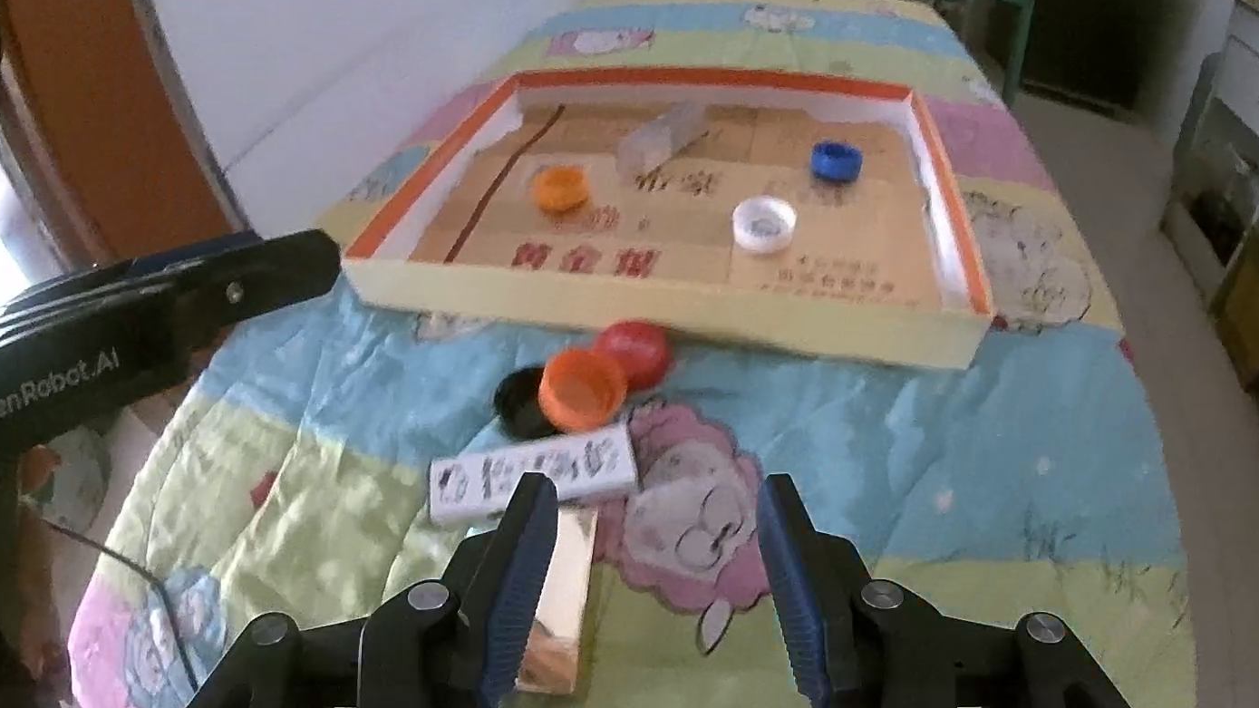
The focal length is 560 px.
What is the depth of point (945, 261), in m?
0.248
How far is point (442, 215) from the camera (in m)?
0.313
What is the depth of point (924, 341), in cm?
20.3
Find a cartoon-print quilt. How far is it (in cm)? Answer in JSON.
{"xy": [1005, 489], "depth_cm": 17.6}
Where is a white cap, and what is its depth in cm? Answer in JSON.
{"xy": [763, 222], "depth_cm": 26.9}
